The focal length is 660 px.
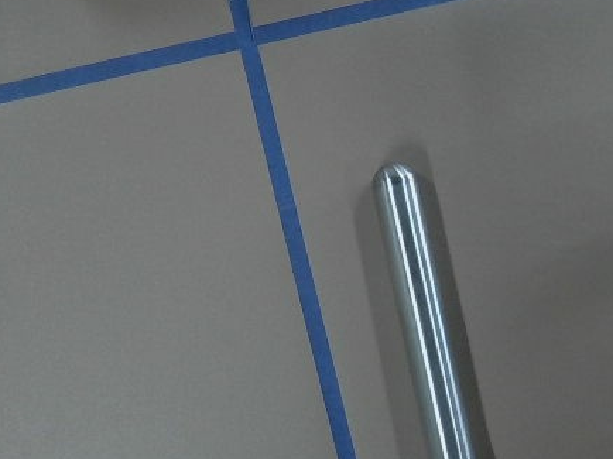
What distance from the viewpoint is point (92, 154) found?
0.355 m

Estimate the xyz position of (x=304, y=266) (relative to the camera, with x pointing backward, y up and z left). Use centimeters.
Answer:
(-35.8, -2.0, 0.1)

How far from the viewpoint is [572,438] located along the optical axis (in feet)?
1.188

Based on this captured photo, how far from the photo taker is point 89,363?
14.08 inches

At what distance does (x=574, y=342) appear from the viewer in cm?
36.0

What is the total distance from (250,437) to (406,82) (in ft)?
0.695

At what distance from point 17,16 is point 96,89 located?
2.21 inches

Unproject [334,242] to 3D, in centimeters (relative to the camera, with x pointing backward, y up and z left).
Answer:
(-35.8, -0.7, -1.5)

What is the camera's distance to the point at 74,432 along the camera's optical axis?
35.8cm

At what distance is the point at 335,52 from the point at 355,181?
0.070 m

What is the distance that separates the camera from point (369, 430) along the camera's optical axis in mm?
360

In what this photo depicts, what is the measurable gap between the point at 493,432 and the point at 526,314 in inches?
2.71

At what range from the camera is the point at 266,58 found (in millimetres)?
355

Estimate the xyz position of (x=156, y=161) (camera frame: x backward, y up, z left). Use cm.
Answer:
(-35.6, 3.6, 8.1)

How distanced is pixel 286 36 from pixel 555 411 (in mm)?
255

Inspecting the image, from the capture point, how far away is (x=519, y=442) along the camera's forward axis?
0.362 meters

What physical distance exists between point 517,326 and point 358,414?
3.97 inches

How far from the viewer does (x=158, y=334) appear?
358 mm
